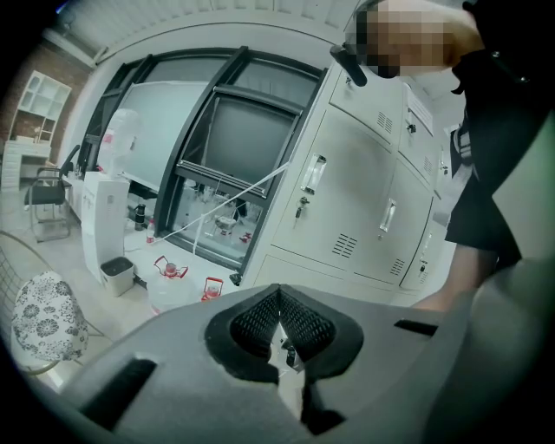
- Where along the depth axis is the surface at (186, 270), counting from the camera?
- 67.1 centimeters
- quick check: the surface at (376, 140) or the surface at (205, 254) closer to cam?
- the surface at (376, 140)
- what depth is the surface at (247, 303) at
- 7.6 centimeters
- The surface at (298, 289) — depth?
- 9.8 centimeters
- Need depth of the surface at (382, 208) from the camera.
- 35.5 centimeters
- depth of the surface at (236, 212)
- 147.4 centimeters
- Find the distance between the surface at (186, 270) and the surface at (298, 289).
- 84.5 centimeters
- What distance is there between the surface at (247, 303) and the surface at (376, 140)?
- 52.5 centimeters
